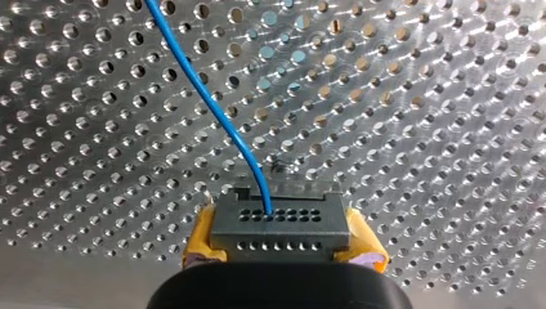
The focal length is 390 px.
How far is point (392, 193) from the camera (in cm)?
28.5
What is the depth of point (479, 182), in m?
0.279
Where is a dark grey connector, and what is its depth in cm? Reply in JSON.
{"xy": [280, 223], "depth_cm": 11.8}
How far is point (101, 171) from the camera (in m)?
0.283
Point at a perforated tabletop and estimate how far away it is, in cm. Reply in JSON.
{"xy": [419, 129], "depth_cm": 26.2}
